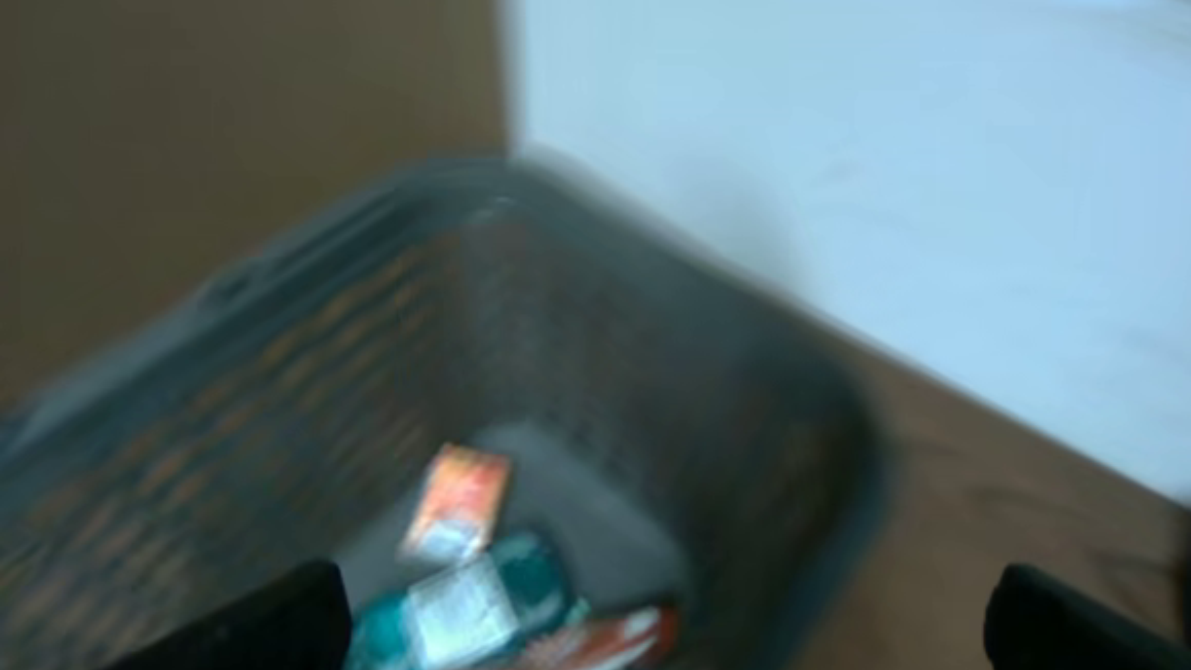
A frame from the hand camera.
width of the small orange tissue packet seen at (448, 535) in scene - 5.5cm
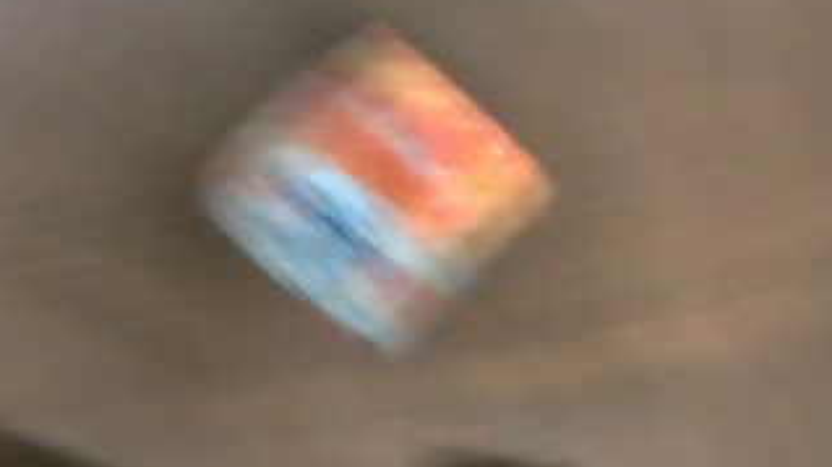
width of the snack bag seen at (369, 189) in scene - 7.9cm
